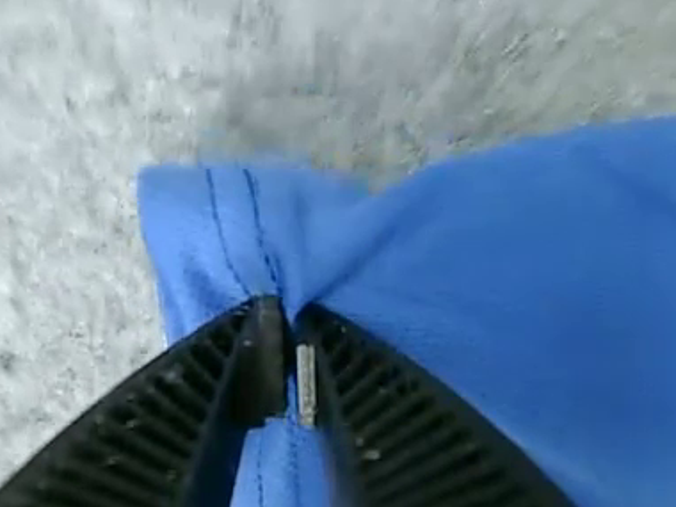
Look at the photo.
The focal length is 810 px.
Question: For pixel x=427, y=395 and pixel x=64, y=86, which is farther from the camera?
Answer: Looks like pixel x=64, y=86.

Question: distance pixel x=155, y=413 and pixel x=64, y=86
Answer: Best guess: 7.8 centimeters.

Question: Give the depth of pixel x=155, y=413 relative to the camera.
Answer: Roughly 10.3 centimeters from the viewpoint.

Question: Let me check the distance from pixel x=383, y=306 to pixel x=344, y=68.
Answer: They're about 4.7 centimeters apart.

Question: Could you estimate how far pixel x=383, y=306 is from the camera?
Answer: Maybe 14.7 centimeters.

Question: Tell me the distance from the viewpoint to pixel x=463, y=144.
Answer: The depth is 16.2 centimeters.

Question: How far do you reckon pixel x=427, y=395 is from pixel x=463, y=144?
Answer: roughly 7.0 centimeters

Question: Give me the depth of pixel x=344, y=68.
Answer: Its depth is about 15.4 centimeters.

